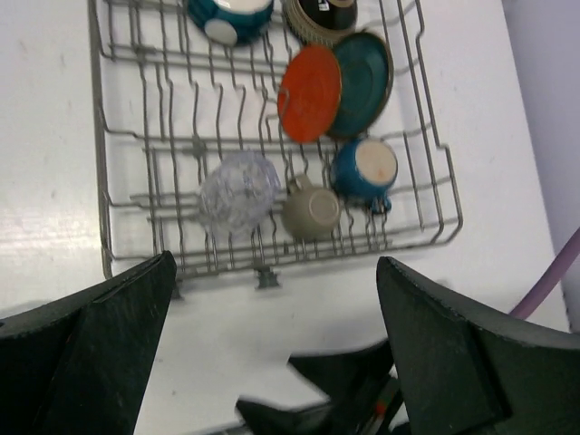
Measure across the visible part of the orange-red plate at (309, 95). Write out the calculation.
Physical size ≈ 11.7 cm
Edge pixels: (297, 141), (323, 46)
Size in the image = sqrt((323 - 297)^2 + (141 - 46)^2) = 98 px
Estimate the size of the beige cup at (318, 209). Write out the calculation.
Physical size ≈ 6.8 cm
Edge pixels: (285, 203), (339, 214)
Size in the image = sqrt((339 - 285)^2 + (214 - 203)^2) = 55 px
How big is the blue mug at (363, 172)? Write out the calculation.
Physical size ≈ 8.6 cm
Edge pixels: (357, 203), (370, 138)
Size in the image = sqrt((370 - 357)^2 + (203 - 138)^2) = 66 px
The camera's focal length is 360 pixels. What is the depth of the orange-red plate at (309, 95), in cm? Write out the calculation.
Depth = focal length * physical size / size in the image = 360 * 11.7 / 98 = 43.0 cm
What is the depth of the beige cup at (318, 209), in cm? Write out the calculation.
Depth = focal length * physical size / size in the image = 360 * 6.8 / 55 = 44.5 cm
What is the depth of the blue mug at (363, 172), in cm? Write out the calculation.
Depth = focal length * physical size / size in the image = 360 * 8.6 / 66 = 46.9 cm
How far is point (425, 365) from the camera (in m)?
0.10
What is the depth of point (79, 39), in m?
0.41
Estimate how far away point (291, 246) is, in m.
0.47
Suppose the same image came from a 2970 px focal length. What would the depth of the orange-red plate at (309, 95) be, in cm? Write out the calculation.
Depth = focal length * physical size / size in the image = 2970 * 11.7 / 98 = 354.6 cm
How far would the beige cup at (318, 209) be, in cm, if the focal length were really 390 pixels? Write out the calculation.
Depth = focal length * physical size / size in the image = 390 * 6.8 / 55 = 48.2 cm
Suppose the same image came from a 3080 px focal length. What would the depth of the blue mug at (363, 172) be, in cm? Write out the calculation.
Depth = focal length * physical size / size in the image = 3080 * 8.6 / 66 = 401.3 cm
